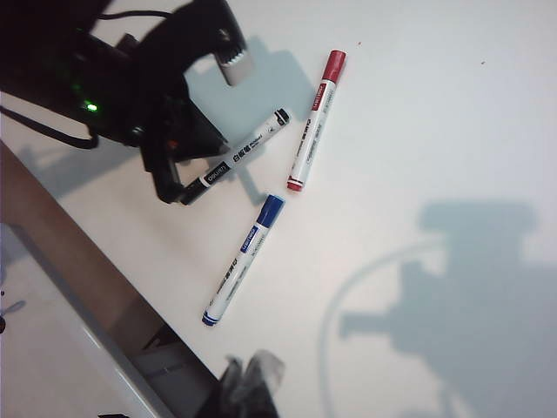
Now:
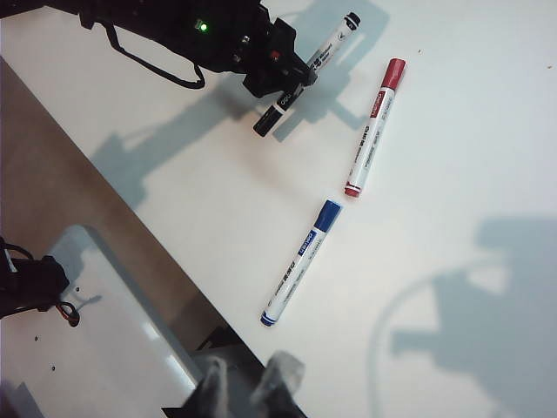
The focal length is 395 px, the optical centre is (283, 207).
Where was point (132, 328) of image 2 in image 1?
[64, 334]
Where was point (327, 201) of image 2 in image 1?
[270, 196]
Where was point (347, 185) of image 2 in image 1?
[290, 179]
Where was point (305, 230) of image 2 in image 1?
[248, 226]
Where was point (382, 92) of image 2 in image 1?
[323, 85]
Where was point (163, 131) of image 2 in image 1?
hidden
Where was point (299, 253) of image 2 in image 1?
[242, 250]
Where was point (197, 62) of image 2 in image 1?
moved
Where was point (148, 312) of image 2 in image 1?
[81, 316]
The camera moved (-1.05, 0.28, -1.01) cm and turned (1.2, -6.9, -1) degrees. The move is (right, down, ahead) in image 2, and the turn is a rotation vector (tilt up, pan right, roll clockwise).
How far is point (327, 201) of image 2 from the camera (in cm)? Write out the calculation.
In image 1: (270, 196)
Lens distortion: small
Without the rotation = (270, 196) rotated by (-1.2, 6.9, 1) degrees = (318, 204)
Shift in x = 318 - 327 = -9 px, too small to triangulate
Depth by eye ≈ 40.4 cm
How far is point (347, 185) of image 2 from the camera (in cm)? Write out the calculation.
In image 1: (290, 179)
Lens distortion: small
Without the rotation = (290, 179) rotated by (-1.2, 6.9, 1) degrees = (338, 188)
Shift in x = 338 - 347 = -9 px, too small to triangulate
Depth by eye ≈ 39.8 cm
